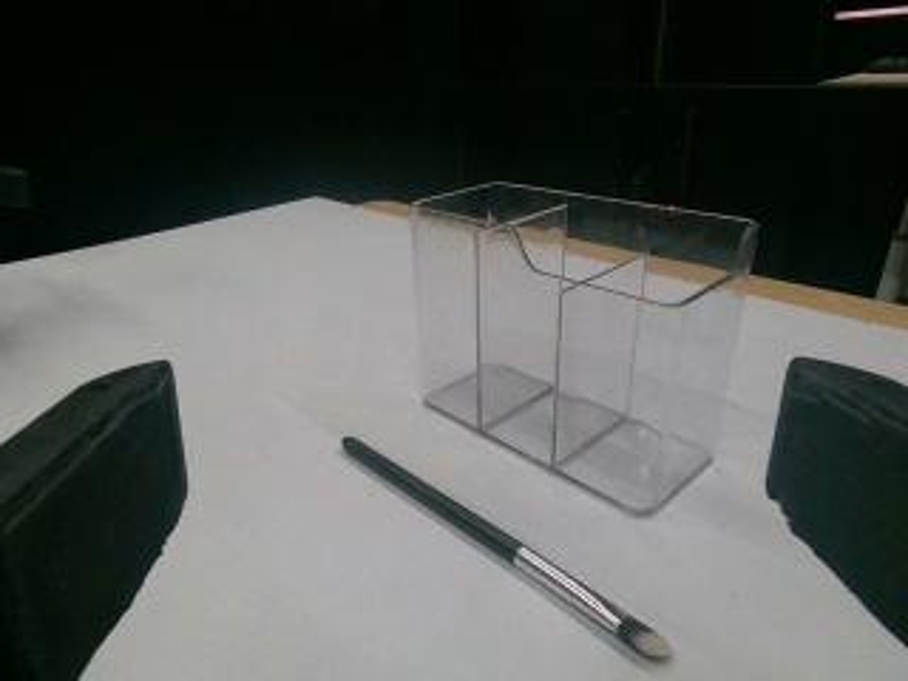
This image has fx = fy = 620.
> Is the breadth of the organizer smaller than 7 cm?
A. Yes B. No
B
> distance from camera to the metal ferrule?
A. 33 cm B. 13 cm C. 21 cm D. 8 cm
C
